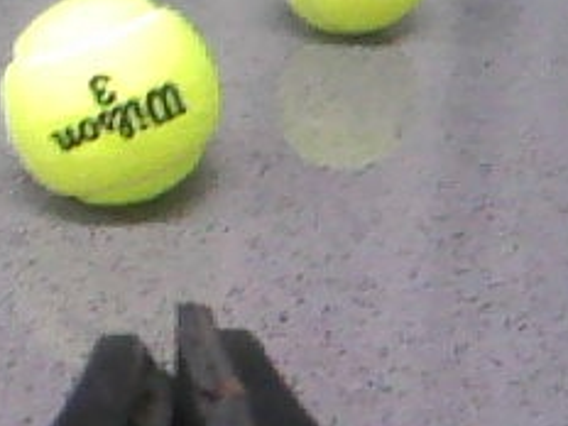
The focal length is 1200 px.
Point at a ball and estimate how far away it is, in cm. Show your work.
Position in the image: (108, 94)
Opposite edges: (1, 97), (219, 97)
Size in pixels = 219 - 1 = 218 px
Real size: about 6.7 cm
Distance from the camera = focal length * real size / size in pixels = 1200 * 6.7 / 218 = 36.9 cm
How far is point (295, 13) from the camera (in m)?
0.560
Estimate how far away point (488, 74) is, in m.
0.487
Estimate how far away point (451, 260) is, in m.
0.354
